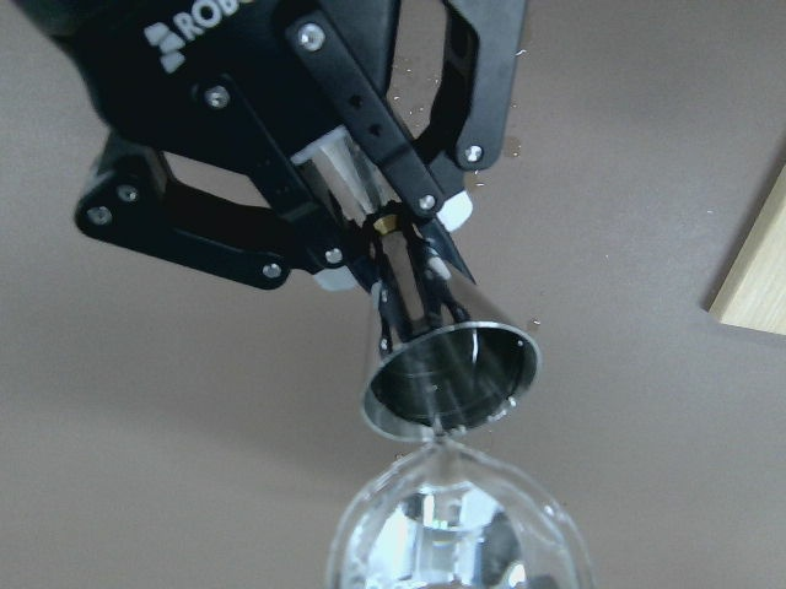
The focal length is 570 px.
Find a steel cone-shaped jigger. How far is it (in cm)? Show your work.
Position in the image: (451, 362)
Edge pixels: (380, 326), (529, 336)
Size in pixels = √((529 − 380)² + (336 − 326)²) = 149 px
Physical size ≈ 3.8 cm
Distance from the camera = focal length × physical size / size in pixels = 570 × 3.8 / 149 = 14.5 cm
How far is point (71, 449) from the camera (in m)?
0.483
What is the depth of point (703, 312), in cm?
45.1
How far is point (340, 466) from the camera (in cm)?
50.9
